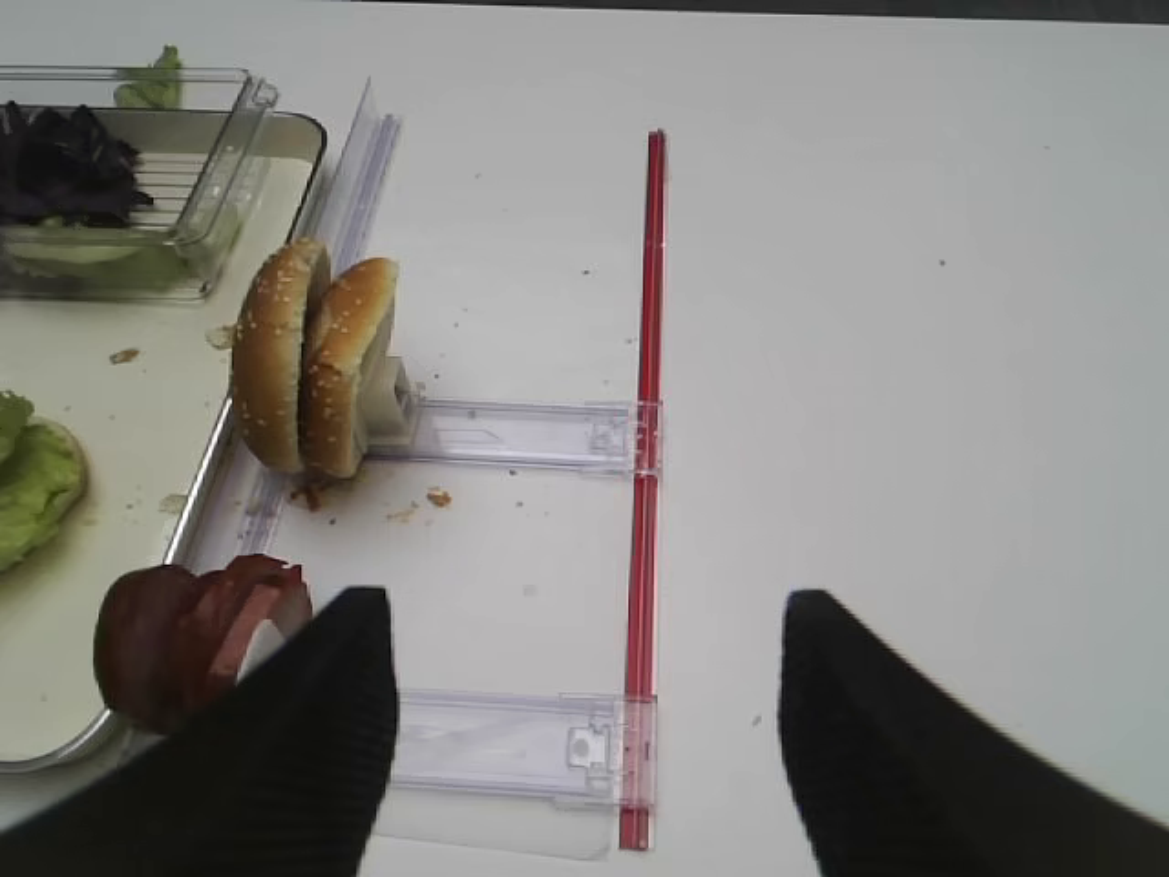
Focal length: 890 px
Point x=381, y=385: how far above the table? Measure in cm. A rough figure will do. Its height is 5 cm.
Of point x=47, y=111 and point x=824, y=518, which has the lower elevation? Point x=824, y=518 is lower.
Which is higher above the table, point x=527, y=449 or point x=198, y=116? Point x=198, y=116 is higher.
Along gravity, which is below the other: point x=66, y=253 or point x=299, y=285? It's point x=66, y=253.
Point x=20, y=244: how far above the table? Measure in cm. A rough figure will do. Its height is 3 cm.
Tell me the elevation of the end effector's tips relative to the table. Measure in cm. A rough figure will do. The drop is 22 cm.
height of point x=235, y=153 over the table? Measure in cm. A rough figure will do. It's 4 cm up.
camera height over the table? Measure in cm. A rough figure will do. It's 34 cm up.
